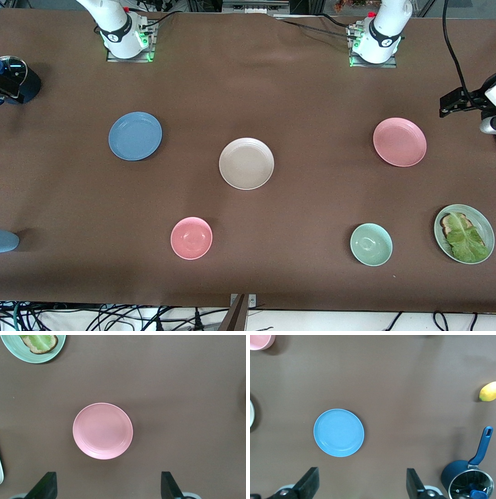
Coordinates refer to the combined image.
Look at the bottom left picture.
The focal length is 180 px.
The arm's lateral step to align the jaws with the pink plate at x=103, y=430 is 5 centimeters left.
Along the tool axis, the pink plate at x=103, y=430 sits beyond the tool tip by 44 centimeters.
